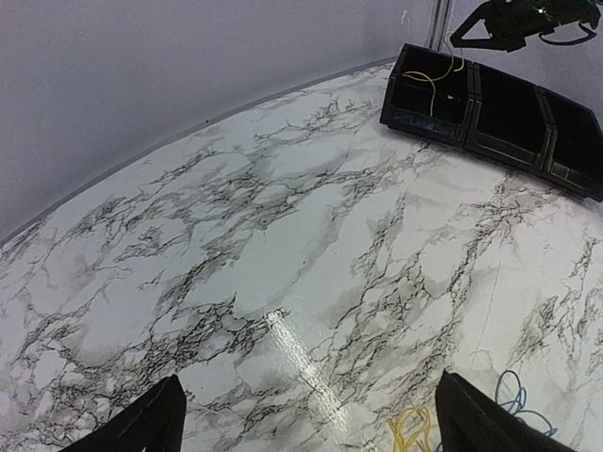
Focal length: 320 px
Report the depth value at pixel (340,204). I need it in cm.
It's 36.6 centimetres away.
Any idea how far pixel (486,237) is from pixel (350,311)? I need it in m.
0.186 metres or so.
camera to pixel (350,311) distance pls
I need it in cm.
29.6 centimetres or so.
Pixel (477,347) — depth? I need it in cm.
It's roughly 26.7 centimetres from the lens.
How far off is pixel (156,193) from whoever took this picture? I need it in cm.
The depth is 38.8 centimetres.
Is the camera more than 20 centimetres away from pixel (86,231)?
yes
